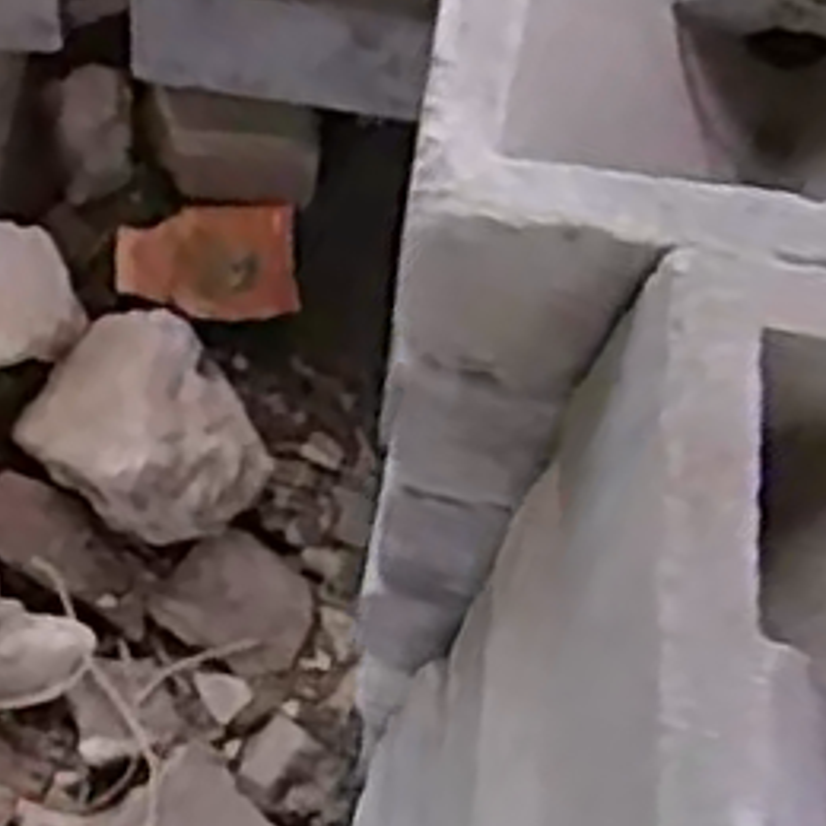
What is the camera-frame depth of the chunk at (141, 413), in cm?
108.6
